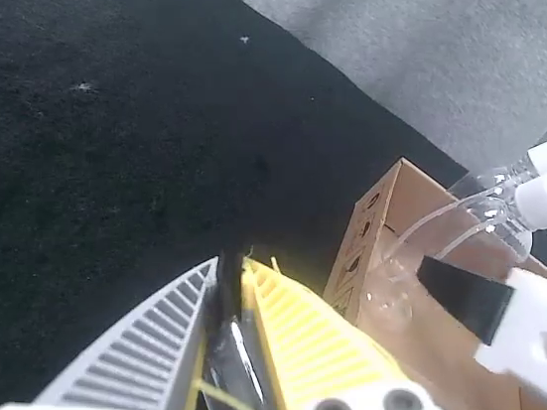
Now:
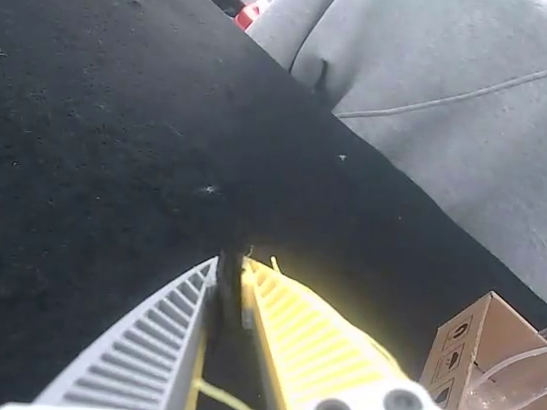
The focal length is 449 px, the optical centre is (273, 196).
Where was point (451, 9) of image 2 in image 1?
out of view
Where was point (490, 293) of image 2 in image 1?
[401, 159]
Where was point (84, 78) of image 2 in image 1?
out of view
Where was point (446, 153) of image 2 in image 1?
[359, 26]
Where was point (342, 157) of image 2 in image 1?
[246, 40]
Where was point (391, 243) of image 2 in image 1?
[304, 126]
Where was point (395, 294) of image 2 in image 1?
[310, 176]
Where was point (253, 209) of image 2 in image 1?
[142, 105]
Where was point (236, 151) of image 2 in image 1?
[116, 41]
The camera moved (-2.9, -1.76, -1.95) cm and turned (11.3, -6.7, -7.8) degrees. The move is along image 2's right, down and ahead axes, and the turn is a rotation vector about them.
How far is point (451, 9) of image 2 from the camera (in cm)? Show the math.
Same point in image 1: out of view, so can't triangulate
Depth by eye ≈ 47.2 cm
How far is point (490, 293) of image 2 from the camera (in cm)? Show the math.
Same point in image 1: (401, 159)
Lens distortion: small
Corrected for the turn = (401, 159) rotated by (-11.3, 6.7, 7.8) degrees = (459, 270)
Parallax in x = 459 - 490 = -31 px
Pixels from centre = 459 - 273 = 186 px
Depth = (focal length * move right - pixels from centre * move ahead) / parallax = (449 * (-2.9) - 186 * (-1.95)) / (-31) = (-1302.1 - (-362.7)) / (-31) = -939.4 / (-31) = 30.3 cm
